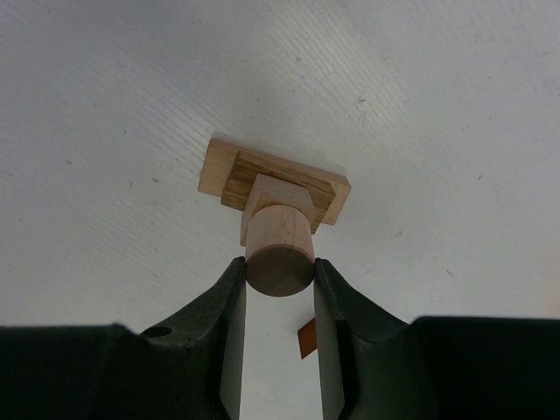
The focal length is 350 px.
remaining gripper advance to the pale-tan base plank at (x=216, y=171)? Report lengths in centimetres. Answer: 6.5
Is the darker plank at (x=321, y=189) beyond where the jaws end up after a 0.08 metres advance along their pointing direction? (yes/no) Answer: no
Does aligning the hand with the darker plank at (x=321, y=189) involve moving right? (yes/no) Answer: yes
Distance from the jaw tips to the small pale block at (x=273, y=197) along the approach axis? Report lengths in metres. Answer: 0.032
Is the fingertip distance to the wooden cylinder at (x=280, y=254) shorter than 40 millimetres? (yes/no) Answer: yes
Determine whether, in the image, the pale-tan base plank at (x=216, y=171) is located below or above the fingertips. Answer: above
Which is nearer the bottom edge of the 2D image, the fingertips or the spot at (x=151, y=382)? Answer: the spot at (x=151, y=382)
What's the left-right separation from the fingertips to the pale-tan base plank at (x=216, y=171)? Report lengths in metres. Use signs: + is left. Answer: 0.040
